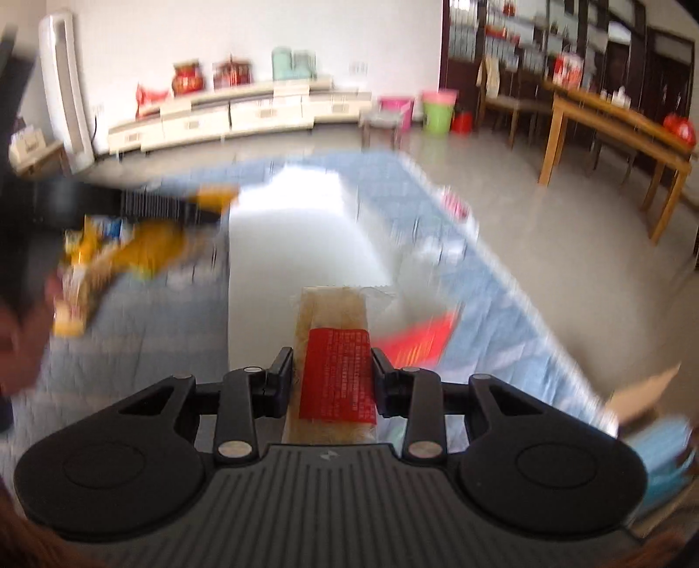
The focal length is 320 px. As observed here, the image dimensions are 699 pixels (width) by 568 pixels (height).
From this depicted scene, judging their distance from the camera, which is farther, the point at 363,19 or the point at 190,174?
the point at 363,19

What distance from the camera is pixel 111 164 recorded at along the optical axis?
229.4cm

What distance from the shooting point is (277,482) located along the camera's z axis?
0.160ft

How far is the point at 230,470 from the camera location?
0.050 m

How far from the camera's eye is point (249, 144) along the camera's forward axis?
2.311 m

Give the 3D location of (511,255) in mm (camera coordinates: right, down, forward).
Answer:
(741, -82, 1205)

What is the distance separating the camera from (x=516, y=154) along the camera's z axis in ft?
7.263

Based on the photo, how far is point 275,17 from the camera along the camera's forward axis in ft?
6.628

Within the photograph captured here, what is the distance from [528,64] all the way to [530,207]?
2.266 metres

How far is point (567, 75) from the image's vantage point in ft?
4.577

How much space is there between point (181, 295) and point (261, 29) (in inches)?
108.21

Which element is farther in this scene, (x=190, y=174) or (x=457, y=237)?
(x=190, y=174)

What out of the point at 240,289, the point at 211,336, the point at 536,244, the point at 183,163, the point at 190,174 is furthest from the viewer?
the point at 183,163

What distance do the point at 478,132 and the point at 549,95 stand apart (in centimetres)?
112.9

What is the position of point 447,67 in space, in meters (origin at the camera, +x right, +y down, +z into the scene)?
(1.041, -1.890, 2.381)

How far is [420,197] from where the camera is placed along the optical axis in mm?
456

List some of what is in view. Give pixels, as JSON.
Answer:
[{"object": "red label", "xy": [337, 363]}]

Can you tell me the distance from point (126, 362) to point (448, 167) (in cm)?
206.5
